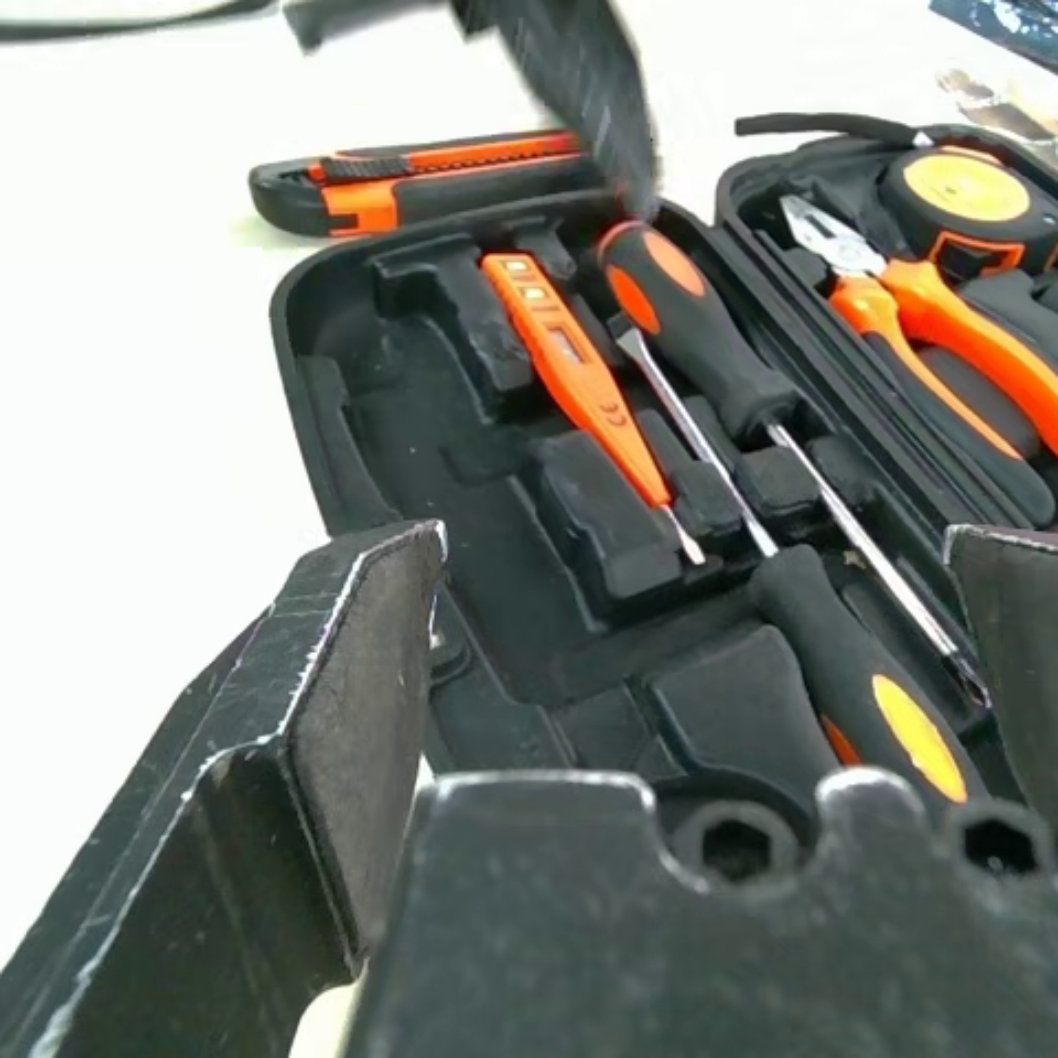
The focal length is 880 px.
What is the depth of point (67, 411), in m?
0.246
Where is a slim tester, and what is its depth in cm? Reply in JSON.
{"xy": [587, 375], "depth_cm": 24.5}
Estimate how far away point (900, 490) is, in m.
0.236
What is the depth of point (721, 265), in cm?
28.1
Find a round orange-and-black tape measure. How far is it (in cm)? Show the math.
Pixel: (966, 195)
Opposite edges: (895, 162), (1048, 270)
Apparent size = sqrt((1048 - 895)^2 + (270 - 162)^2) = 187 px
True size ≈ 6.8 cm
Depth = focal length * true size / apparent size = 880 * 6.8 / 187 = 32.0 cm
